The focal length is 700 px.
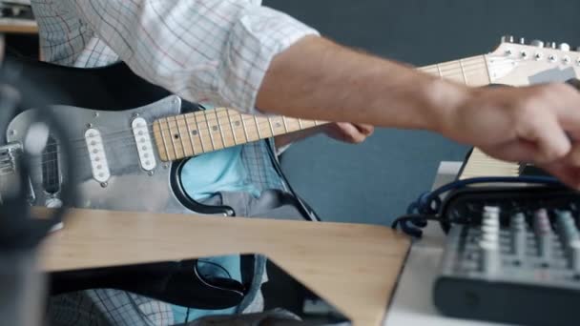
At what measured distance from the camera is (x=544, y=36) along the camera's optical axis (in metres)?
1.57

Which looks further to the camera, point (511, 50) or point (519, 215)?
point (511, 50)

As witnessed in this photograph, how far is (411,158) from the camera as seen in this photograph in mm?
1598

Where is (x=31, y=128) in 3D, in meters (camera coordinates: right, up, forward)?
(-0.09, 0.01, 0.25)

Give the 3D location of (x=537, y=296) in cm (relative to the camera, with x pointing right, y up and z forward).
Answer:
(14, -7, 39)

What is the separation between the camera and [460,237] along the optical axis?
1.57 feet

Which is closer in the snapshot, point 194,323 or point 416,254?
point 416,254

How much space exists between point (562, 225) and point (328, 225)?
0.21 meters

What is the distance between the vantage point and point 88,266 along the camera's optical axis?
1.79ft

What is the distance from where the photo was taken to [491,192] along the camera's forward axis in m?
0.53

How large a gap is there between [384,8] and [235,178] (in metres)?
0.86

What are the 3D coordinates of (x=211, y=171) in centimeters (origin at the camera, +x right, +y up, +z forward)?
(-11, -1, 98)

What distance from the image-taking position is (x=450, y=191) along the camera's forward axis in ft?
1.85

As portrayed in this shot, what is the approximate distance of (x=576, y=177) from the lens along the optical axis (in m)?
0.50

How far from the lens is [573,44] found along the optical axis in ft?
5.06

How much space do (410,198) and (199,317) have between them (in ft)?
3.03

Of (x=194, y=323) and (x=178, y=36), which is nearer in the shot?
(x=178, y=36)

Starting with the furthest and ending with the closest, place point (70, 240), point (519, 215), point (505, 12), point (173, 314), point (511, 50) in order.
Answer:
point (505, 12)
point (511, 50)
point (173, 314)
point (70, 240)
point (519, 215)

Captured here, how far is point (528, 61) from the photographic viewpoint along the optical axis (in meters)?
1.00

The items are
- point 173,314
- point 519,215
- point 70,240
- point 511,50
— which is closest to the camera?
point 519,215

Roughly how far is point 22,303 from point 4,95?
8cm

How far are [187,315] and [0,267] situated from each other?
0.56 metres

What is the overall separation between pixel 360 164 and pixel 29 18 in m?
1.11
